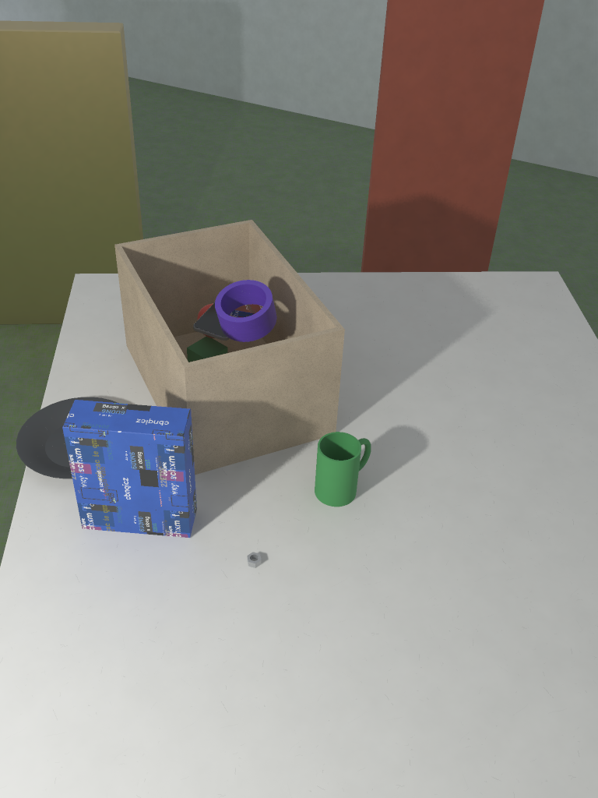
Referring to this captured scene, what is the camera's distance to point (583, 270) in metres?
3.67

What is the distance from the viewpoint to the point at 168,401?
1369 mm

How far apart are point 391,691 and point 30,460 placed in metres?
0.67

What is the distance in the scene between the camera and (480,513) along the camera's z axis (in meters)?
1.30

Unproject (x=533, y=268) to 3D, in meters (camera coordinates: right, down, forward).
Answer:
(1.029, -0.572, 3.664)

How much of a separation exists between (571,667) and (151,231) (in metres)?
3.08

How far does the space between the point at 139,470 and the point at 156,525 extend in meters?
0.11

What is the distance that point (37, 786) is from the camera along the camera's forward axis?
0.96m

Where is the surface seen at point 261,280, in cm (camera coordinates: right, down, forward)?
(-7.1, -22.1, 156.2)

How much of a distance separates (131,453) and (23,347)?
2114 millimetres

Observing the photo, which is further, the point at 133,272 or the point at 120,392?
the point at 120,392

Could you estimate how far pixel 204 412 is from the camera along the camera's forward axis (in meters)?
1.27

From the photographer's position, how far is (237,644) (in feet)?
3.64

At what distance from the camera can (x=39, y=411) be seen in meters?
1.42

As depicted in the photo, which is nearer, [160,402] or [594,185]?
[160,402]

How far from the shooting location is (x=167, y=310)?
62.42 inches

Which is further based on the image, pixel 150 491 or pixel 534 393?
pixel 534 393
